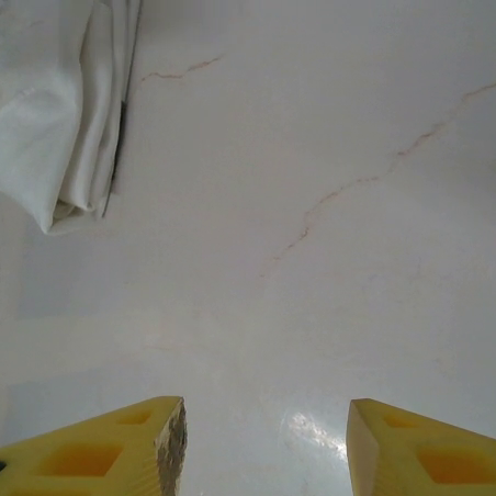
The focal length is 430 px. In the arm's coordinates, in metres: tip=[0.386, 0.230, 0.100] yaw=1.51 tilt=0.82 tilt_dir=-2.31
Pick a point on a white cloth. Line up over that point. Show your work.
White cloth: at (55, 57)
Spot straight below the gripper: (411, 357)
Gap right in the image ~ -0.205 m
Gap up in the image ~ 0.161 m
Image right, in the arm's axes = (cos(yaw), sin(yaw)) = (cos(1.51), sin(1.51)) = (0.061, 0.998)
Image up, in the arm's axes = (-sin(yaw), cos(yaw)) = (-0.998, 0.061)
Move = gap right * image right + gap up * image up = -0.205 * (0.061, 0.998) + 0.161 * (-0.998, 0.061) = (-0.173, -0.195) m
New position = tip + move = (0.386, 0.230) + (-0.173, -0.195) = (0.213, 0.035) m
Length of the move = sqrt((-0.173)**2 + (-0.195)**2) = 0.261 m
Lined up before moving (within 0.02 m)? 0.261 >= 0.02, so no
